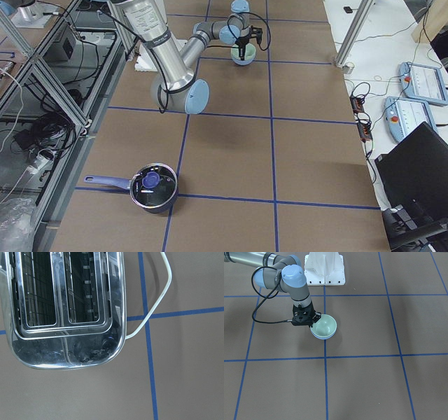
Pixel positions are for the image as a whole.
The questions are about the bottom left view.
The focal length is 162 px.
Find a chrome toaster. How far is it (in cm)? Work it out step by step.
Location: (66, 308)
Opposite edges: (3, 310), (125, 310)
Size in the image = 125 - 3 = 122 px
Actual size ~ 15.0 cm
Distance from the camera = focal length * actual size / size in the image = 162 * 15.0 / 122 = 19.9 cm
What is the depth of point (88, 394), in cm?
38.5
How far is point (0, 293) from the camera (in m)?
0.198
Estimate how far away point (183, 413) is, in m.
0.377
